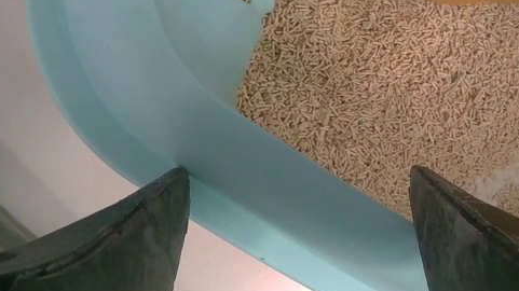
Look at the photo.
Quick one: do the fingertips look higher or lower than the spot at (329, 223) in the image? Higher.
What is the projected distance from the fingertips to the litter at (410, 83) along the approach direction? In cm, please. 11.2 centimetres.
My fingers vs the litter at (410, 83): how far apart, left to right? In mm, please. Right by 70 millimetres.
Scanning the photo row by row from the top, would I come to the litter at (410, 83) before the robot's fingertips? Yes.
